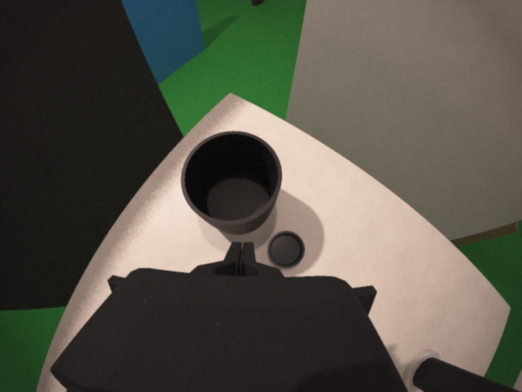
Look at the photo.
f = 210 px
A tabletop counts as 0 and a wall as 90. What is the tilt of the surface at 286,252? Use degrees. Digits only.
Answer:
0
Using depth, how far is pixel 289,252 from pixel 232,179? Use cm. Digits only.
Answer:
14.4
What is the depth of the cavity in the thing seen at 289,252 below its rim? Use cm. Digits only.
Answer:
1.2
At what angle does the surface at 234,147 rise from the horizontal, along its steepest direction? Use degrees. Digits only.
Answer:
89
